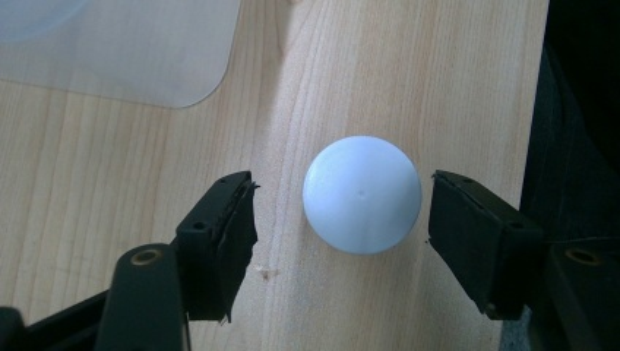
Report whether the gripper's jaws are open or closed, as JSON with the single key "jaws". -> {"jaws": "open"}
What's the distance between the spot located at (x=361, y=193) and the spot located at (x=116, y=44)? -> 0.097 metres
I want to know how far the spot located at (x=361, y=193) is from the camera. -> 0.109 metres
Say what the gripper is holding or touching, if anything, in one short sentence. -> The gripper is not holding anything.
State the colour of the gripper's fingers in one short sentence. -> The gripper's fingers are black.
